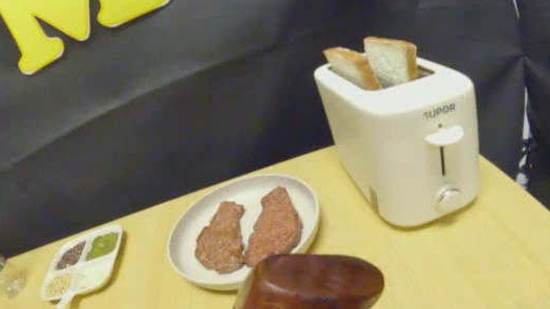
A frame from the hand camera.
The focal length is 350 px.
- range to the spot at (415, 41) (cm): 63.3
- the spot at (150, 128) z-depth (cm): 63.9
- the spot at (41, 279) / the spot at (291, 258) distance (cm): 62.0
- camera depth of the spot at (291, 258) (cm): 7.5
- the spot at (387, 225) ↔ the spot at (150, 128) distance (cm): 48.8
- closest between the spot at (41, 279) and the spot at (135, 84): spot at (41, 279)
